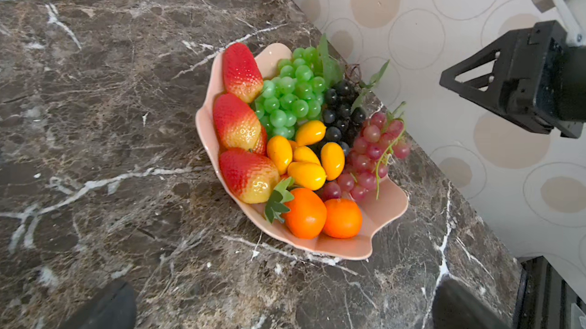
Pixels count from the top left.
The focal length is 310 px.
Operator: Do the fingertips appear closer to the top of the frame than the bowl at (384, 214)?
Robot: no
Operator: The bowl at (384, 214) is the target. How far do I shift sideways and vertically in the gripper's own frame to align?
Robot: right: 111 mm; down: 140 mm
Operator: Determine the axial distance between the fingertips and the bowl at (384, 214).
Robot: approximately 190 mm
